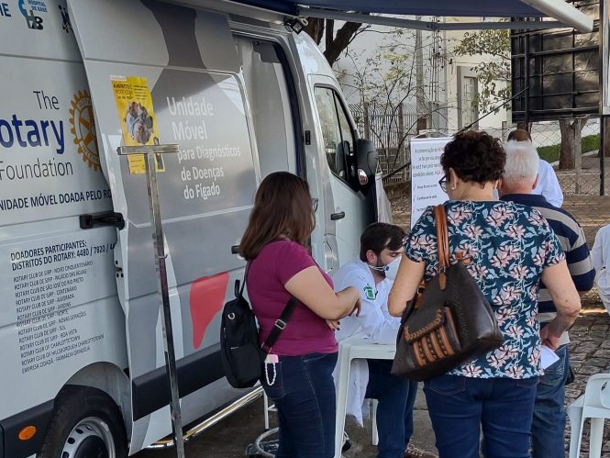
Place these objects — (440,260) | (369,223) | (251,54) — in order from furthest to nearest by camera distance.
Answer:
(369,223), (251,54), (440,260)

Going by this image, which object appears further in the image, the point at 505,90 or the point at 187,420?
the point at 505,90

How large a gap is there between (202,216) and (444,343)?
2.14 metres

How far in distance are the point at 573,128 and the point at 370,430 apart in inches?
704

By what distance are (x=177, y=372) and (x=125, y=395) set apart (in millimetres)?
270

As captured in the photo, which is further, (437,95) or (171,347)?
(437,95)

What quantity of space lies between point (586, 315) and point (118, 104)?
6.36 metres

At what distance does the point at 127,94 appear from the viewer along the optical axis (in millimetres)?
4844

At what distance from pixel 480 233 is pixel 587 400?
1.92 meters

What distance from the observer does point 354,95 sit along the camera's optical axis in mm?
25021

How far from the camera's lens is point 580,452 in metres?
5.67

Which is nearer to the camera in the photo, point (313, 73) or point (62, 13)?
point (62, 13)

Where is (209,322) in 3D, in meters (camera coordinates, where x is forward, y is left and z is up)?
(5.53, 0.49, -0.48)

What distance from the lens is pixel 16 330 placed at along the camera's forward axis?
4195mm

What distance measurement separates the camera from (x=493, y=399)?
3.79 m

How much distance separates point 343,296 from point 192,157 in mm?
1570

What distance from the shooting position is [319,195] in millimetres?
7003

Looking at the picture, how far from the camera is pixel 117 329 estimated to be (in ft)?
15.9

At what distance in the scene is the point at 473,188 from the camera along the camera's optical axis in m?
3.88

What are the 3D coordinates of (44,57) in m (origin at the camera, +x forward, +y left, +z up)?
(4.63, 1.09, 0.71)

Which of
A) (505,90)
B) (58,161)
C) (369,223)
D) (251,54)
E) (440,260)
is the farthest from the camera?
(505,90)

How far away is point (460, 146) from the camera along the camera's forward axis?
3879mm

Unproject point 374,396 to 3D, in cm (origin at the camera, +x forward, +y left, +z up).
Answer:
(560, -36, -88)
